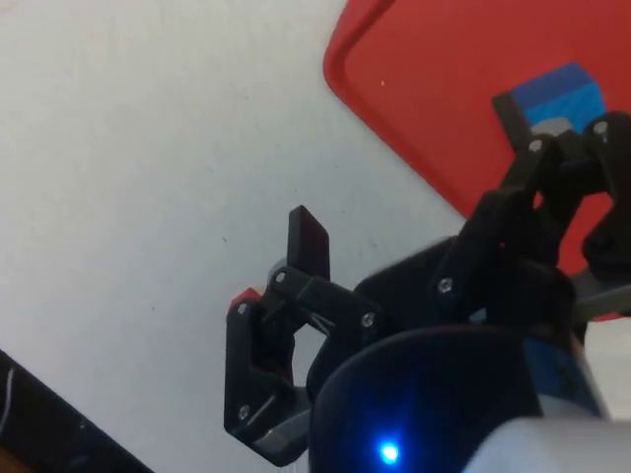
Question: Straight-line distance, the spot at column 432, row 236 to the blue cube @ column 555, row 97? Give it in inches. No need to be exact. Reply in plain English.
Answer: The Euclidean distance from the spot at column 432, row 236 to the blue cube @ column 555, row 97 measures 6 in.

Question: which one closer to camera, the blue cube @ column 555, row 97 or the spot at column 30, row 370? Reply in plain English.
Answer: Checking the blue cube @ column 555, row 97 against the spot at column 30, row 370, the one with less depth is the blue cube @ column 555, row 97.

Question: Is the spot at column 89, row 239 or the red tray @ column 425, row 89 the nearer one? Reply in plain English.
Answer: Of the spot at column 89, row 239 and the red tray @ column 425, row 89, the lower depth value goes to the red tray @ column 425, row 89.

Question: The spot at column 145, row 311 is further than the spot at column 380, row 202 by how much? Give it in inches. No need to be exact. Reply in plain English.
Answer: The depth gap between the spot at column 380, row 202 and the farther spot at column 145, row 311 is 3 in.

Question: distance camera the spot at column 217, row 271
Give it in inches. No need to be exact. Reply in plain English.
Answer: Along the camera's viewing axis, the spot at column 217, row 271 is 22 in out.

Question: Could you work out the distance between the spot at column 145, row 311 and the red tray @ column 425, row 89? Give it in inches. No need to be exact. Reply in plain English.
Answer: The vector from the spot at column 145, row 311 to the red tray @ column 425, row 89 has a length of 14 in.

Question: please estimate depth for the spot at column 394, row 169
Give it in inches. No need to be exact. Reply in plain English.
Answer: The depth of the spot at column 394, row 169 is 20 in.

